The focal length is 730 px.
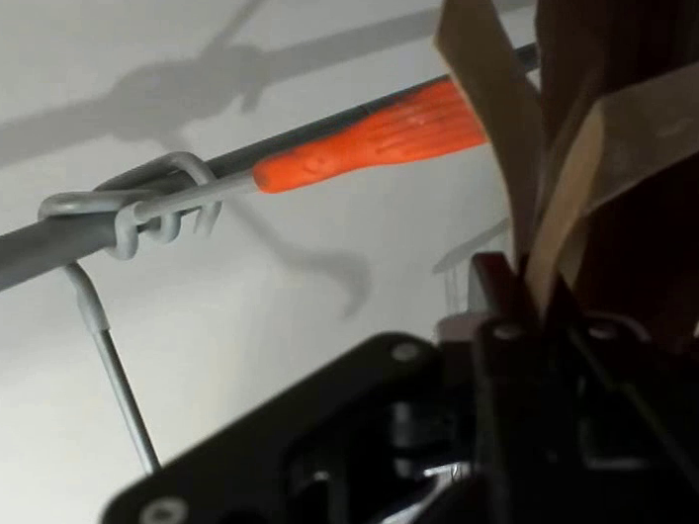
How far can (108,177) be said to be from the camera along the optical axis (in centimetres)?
59.4

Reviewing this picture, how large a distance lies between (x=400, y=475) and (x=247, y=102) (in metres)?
0.589

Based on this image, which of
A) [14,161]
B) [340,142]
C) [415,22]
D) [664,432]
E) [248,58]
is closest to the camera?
[664,432]

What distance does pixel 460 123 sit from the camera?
23.8cm

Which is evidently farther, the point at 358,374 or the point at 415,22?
the point at 415,22

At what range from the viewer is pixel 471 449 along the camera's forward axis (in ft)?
0.406

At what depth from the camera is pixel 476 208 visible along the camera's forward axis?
43.11 inches

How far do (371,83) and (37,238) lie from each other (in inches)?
18.55

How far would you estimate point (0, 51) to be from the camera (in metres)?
0.492

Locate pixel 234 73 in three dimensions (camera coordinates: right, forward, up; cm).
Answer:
(-10.2, 64.9, 16.9)

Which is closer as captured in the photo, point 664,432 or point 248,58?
point 664,432

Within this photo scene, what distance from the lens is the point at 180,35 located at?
0.591 m

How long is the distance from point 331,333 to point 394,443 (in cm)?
80.8

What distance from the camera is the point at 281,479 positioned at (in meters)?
0.094

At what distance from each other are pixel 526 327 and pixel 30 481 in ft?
2.108

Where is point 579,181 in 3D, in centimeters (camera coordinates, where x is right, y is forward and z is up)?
(4.3, 13.3, 1.5)

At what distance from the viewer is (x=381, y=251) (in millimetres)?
943

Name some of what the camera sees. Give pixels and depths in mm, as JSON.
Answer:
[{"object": "red-orange hook sleeve", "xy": [378, 139], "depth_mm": 251}]
